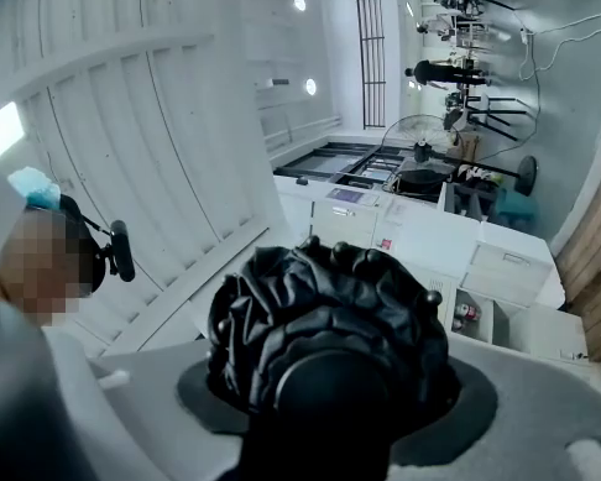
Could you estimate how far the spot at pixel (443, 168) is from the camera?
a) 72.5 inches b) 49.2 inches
a
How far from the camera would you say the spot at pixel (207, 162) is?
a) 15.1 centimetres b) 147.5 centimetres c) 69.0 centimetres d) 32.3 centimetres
b
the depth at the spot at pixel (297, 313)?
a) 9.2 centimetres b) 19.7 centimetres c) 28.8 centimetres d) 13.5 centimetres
a
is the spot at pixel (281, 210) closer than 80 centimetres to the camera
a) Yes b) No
b
